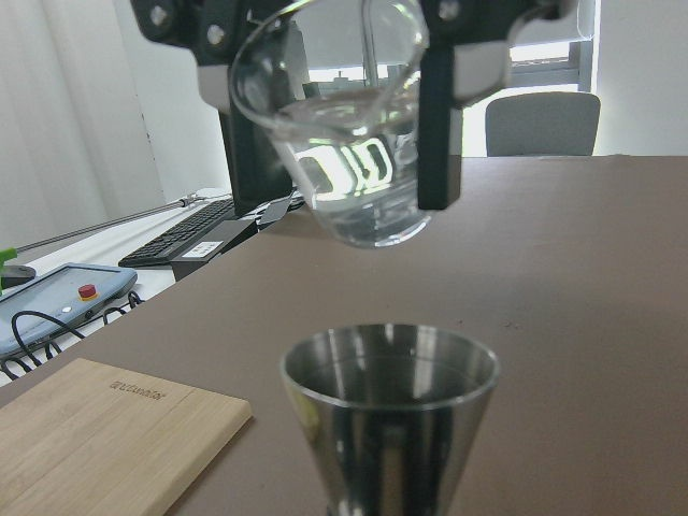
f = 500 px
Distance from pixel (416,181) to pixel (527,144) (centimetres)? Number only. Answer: 210.8
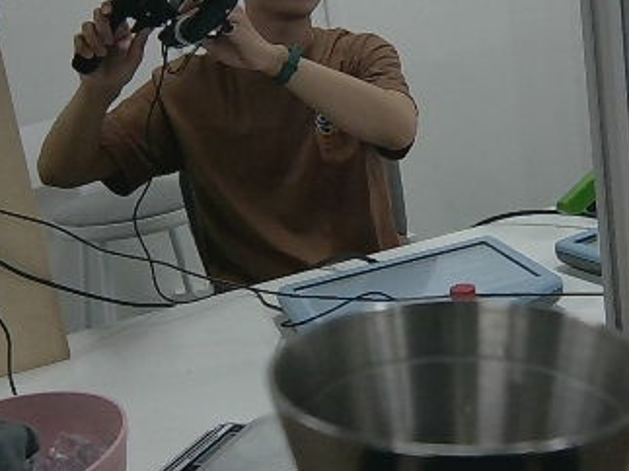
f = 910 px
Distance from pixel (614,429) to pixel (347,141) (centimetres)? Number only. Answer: 134.1
